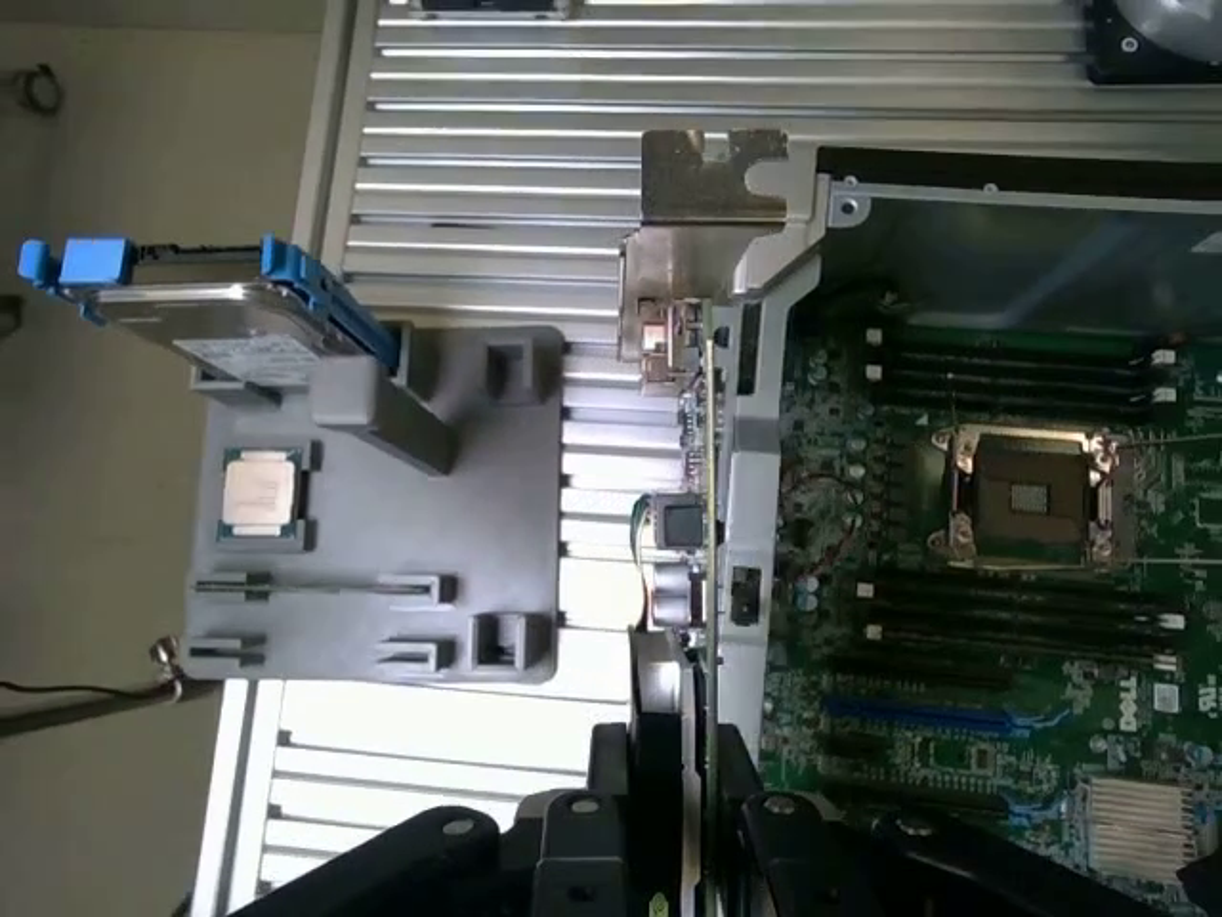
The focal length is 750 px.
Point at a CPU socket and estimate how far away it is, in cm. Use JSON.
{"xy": [1028, 491], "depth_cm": 39.3}
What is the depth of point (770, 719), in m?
0.39
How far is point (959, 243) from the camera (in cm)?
31.6
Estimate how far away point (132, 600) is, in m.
1.35
